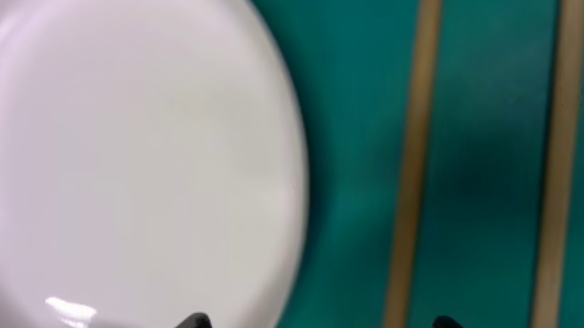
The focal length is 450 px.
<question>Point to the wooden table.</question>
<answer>wooden table not found</answer>
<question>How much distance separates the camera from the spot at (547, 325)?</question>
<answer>12.5 centimetres</answer>
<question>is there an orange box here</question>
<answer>no</answer>
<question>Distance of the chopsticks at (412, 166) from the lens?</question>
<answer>13.9 centimetres</answer>
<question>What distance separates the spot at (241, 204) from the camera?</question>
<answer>15.4 centimetres</answer>
